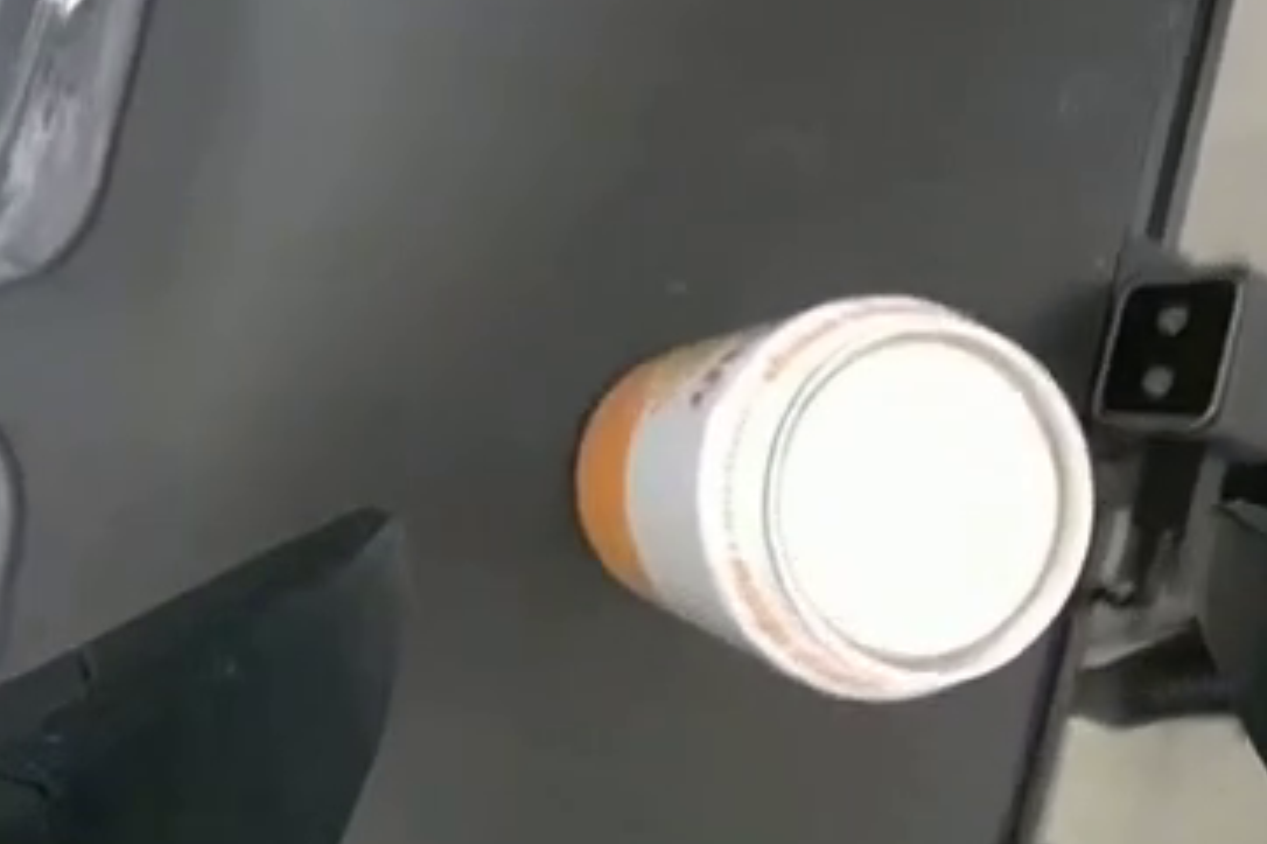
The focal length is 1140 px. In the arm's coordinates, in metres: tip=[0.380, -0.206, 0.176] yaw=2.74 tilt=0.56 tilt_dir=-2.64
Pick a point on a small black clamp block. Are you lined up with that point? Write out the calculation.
Small black clamp block: at (1202, 355)
Going straight down, the gripper lands at: (479, 498)
Offset right in the image ~ 0.171 m
Offset up in the image ~ 0.035 m
Image right, in the arm's axes = (cos(yaw), sin(yaw)) = (cos(2.74), sin(2.74)) = (-0.920, 0.391)
Image up, in the arm's axes = (-sin(yaw), cos(yaw)) = (-0.391, -0.920)
Move = offset right * image right + offset up * image up = 0.171 * (-0.920, 0.391) + 0.035 * (-0.391, -0.920) = (-0.171, 0.035) m
New position = tip + move = (0.380, -0.206) + (-0.171, 0.035) = (0.209, -0.171) m
Length of the move = sqrt((-0.171)**2 + 0.035**2) = 0.175 m
Lined up (within 0.02 m)? 0.175 >= 0.02, so no
